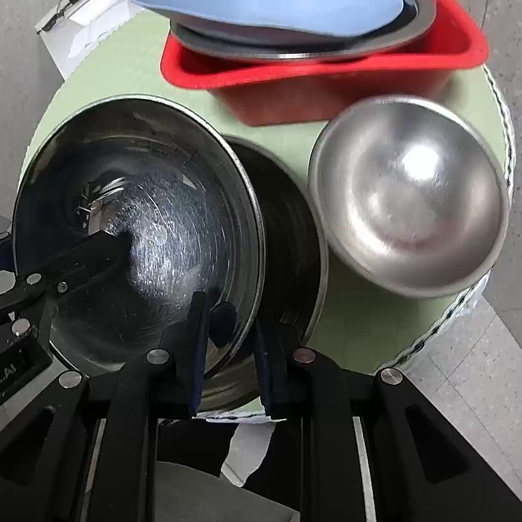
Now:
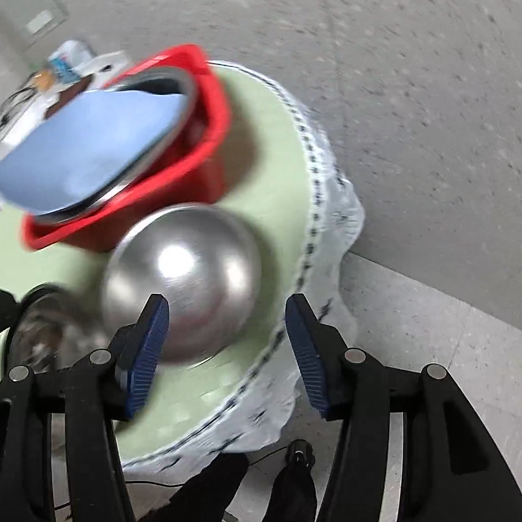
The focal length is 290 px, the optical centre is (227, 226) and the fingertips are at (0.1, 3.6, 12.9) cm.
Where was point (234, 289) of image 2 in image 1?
[472, 225]
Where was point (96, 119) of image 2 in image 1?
out of view
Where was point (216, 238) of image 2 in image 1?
[469, 160]
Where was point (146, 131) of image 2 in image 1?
[364, 16]
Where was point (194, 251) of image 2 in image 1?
[444, 165]
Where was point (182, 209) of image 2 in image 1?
[433, 110]
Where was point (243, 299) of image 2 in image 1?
[476, 240]
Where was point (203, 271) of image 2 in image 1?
[444, 188]
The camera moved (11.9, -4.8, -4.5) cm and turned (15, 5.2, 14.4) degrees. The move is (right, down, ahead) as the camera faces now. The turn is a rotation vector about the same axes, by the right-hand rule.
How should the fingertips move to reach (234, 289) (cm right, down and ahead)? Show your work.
Match in image 1: (472, 225)
Lens distortion: too large to triangulate
Depth by eye ≈ 18.0 cm
Right of the camera = (x − centre x) × depth / focal length = (234 − 227) × 18.0 / 290 = 0.4 cm
Down from the camera = (y − centre y) × depth / focal length = (289 − 226) × 18.0 / 290 = 3.9 cm
From the fingertips = (right, down, depth) − fingertips = (0.4, 3.9, 18.0) − (0.1, 3.6, 12.9) = (0.3, 0.3, 5.1) cm
If I closed now, would that point be between the fingertips? no
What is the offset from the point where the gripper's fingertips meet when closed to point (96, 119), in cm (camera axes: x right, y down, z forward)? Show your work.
Match in image 1: out of view, so can't triangulate
Depth by eye ≈ 28.6 cm
Right of the camera ≈ -14.7 cm
Down from the camera ≈ -12.1 cm
From the fingertips = (right, down, depth) − fingertips = (-14.7, -12.1, 28.6) − (0.1, 3.6, 12.9) = (-14.8, -15.7, 15.7) cm
If I closed now, would that point be between the fingertips? no
